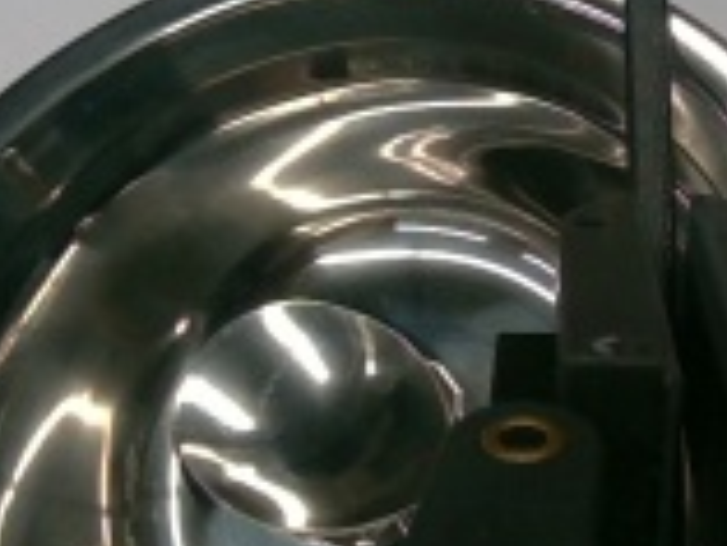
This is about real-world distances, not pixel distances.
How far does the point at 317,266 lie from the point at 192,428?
0.104ft

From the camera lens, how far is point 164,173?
0.17m

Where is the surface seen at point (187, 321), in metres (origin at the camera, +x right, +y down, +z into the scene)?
(-0.027, 0.008, 0.172)

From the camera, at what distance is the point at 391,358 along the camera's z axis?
0.533ft

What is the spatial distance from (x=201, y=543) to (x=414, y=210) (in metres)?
0.06

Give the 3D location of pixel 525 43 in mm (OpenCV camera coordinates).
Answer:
(24, -35, 149)

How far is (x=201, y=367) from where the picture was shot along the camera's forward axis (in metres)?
0.17

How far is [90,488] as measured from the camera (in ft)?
0.52

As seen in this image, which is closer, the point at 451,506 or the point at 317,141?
the point at 451,506

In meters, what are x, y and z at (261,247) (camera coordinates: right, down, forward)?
(-0.016, -0.004, 0.172)

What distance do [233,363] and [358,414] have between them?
0.02 metres

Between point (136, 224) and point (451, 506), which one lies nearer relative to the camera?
point (451, 506)

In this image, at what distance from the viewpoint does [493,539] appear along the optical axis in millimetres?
60

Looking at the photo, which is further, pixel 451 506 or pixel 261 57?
pixel 261 57

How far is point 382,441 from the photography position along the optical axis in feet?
0.52

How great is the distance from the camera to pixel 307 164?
0.17m

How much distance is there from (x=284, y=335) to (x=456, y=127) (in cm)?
4.3

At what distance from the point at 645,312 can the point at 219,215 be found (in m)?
0.10

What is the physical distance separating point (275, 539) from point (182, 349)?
1.40 inches

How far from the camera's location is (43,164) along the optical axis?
0.16m

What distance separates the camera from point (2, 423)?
0.16 metres
